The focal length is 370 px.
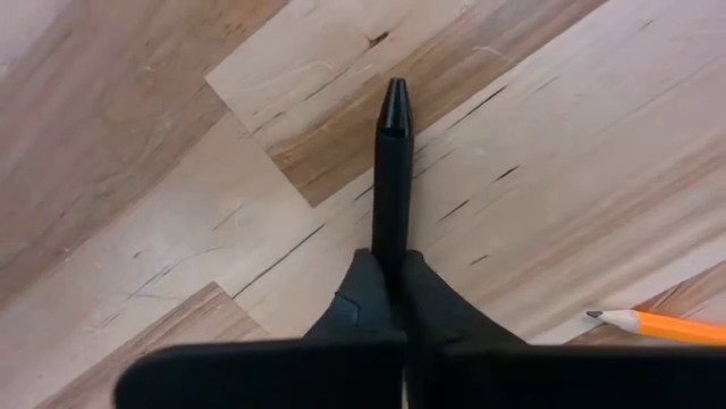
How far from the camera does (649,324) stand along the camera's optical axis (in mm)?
109

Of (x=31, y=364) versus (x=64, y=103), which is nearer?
(x=64, y=103)

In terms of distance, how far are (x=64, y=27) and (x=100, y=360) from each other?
0.321ft

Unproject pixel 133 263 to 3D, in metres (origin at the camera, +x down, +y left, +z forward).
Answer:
(0.016, 0.066, 0.104)

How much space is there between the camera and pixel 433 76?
0.085 m

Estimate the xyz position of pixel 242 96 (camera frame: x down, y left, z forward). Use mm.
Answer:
(-27, 29, 87)

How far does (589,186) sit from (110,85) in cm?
12.1

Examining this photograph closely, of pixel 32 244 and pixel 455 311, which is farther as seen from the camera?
pixel 32 244

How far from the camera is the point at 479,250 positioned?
0.102 m

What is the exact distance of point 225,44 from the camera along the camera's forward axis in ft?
0.273

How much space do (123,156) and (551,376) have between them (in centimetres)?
10.3

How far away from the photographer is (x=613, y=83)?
3.36 inches

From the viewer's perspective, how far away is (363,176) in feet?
0.309

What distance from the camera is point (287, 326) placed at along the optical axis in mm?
112

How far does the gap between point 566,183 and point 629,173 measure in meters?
0.016

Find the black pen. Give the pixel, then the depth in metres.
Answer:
(393, 170), 0.086 metres

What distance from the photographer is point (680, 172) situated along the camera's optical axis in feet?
0.305
